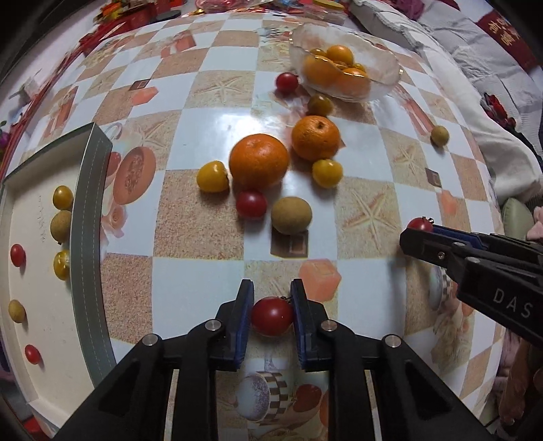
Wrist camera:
<question>Reading the picture upward from its lower edge, which comes last, the red cherry tomato at <272, 316> or the yellow tomato at <212, 176>?</question>
<answer>The yellow tomato.</answer>
<question>In image coordinates where y increases downward, which object has the smaller y value: the red cherry tomato at <272, 316> or the brown longan at <292, 215>?</question>
<answer>The brown longan.</answer>
